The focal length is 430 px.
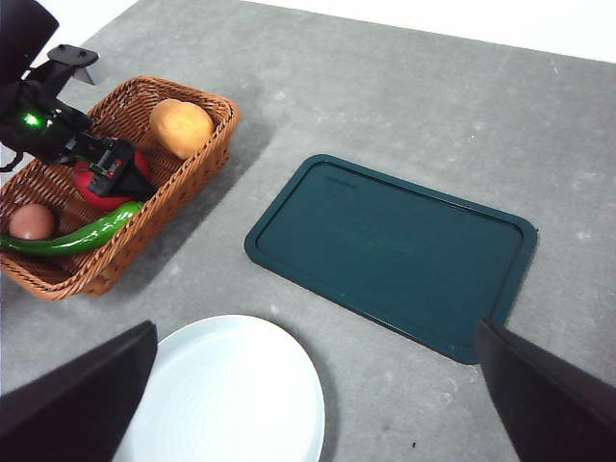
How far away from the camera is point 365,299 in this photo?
415mm

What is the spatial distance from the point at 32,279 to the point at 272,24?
1.797 feet

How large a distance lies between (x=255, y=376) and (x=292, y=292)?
0.090 meters

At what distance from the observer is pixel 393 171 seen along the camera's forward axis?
20.01 inches

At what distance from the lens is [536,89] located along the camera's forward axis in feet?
1.816

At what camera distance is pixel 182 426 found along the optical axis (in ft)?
1.220

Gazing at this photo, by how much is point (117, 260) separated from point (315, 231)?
207 mm

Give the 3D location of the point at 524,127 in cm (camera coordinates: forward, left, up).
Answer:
(51.9, -24.8, 12.2)

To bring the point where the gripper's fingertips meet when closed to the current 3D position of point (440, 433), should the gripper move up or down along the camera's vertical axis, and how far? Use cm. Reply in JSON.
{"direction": "down", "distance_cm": 13.2}

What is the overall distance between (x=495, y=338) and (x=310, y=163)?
0.434 m

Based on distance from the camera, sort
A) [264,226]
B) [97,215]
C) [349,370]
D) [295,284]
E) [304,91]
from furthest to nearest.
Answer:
[304,91] > [97,215] > [264,226] > [295,284] > [349,370]

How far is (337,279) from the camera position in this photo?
432mm

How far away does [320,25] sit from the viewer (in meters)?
0.715

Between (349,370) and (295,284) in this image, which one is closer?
(349,370)

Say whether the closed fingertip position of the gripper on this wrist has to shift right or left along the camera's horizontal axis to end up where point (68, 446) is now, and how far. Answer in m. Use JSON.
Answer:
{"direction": "left", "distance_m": 0.050}

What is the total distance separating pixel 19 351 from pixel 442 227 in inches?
17.74

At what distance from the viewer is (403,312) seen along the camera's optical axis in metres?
0.402

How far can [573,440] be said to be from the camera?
8.2 cm

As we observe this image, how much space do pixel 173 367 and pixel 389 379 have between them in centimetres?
19.6

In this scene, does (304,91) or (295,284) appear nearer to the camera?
(295,284)

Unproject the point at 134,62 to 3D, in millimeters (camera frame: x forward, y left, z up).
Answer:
(730, 304, 281)

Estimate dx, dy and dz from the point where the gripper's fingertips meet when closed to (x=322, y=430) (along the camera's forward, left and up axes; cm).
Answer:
(21.9, -0.5, -12.8)

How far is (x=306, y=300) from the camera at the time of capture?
16.89 inches

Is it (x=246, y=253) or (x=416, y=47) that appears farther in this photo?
(x=416, y=47)

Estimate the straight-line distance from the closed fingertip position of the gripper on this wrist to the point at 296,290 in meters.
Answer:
0.316

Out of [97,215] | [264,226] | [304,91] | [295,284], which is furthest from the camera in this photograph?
[304,91]

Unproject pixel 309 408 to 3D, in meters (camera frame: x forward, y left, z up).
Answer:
(0.359, 0.005, -0.148)
